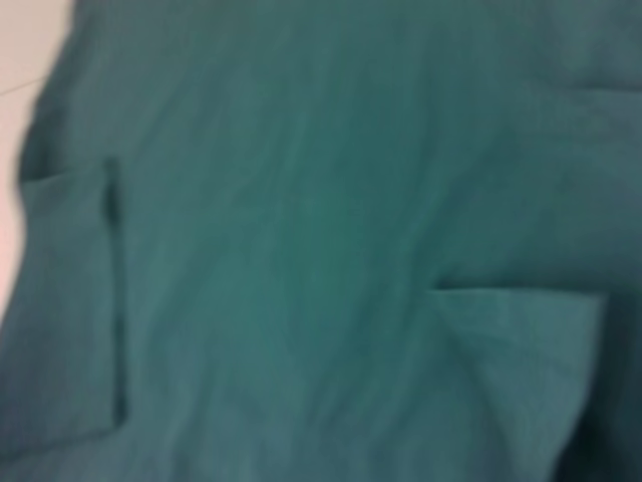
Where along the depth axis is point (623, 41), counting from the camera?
Maybe 239 millimeters.
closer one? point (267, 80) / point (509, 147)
Point (509, 147), I think.
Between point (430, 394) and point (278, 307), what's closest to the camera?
Point (430, 394), by the look of it.
